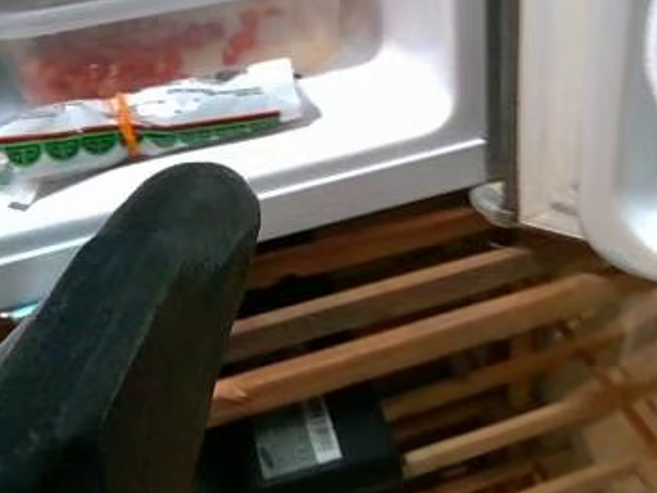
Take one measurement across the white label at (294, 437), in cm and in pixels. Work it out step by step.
Physical span ≈ 4.3 cm
Endpoints: (258, 449), (334, 426)
Span in pixels = √((334 - 258)² + (449 - 426)²) = 79 px
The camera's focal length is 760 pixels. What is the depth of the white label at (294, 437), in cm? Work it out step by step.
Depth = focal length × physical span / span in pixels = 760 × 4.3 / 79 = 41.4 cm
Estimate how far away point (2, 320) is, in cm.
31.0
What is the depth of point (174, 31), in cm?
35.8
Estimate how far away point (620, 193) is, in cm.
20.4
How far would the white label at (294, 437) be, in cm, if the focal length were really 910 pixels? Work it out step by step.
Depth = focal length × physical span / span in pixels = 910 × 4.3 / 79 = 49.5 cm
